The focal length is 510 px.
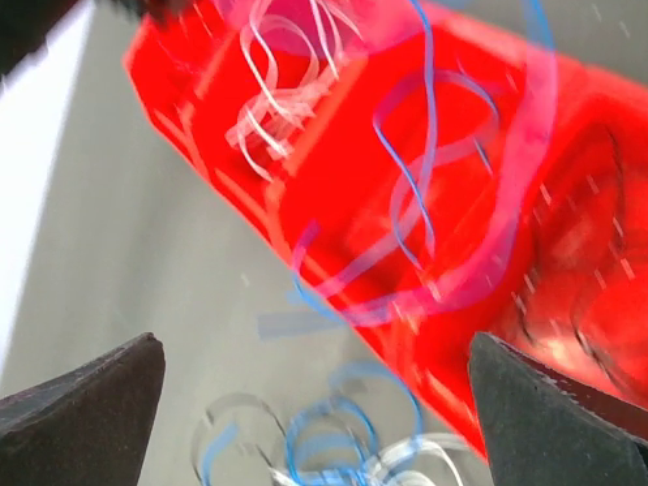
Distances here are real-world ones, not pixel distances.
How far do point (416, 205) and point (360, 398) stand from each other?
0.137 m

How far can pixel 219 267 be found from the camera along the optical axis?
1.490 ft

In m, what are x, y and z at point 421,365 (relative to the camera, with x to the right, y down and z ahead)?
(0.053, 0.066, 0.272)

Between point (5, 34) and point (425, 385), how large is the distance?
240mm

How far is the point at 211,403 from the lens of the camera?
42.5cm

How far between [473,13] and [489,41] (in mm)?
121

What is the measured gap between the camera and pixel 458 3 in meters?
0.366

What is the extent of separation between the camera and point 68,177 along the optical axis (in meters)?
0.654

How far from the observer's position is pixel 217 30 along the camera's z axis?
0.487 m

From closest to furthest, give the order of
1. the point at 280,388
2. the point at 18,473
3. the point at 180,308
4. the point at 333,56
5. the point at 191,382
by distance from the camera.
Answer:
the point at 18,473 < the point at 280,388 < the point at 333,56 < the point at 191,382 < the point at 180,308

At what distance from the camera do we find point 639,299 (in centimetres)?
25.8

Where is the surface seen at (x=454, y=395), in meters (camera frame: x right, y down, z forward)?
(0.068, 0.080, 0.261)

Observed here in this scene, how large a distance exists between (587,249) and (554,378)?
198mm

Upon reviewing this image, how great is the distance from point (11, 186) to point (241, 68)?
50.4 cm

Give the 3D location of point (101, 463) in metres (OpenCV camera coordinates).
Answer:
(-0.046, 0.046, 0.103)

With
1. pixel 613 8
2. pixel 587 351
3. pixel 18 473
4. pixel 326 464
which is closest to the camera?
pixel 18 473

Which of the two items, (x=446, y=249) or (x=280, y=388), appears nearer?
(x=446, y=249)

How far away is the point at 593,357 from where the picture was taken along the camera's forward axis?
0.265 m

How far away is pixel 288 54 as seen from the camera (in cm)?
40.7

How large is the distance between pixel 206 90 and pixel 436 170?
17.8 centimetres

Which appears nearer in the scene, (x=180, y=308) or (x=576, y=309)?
(x=576, y=309)

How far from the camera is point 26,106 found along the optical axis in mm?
724

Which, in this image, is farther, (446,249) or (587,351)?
(587,351)
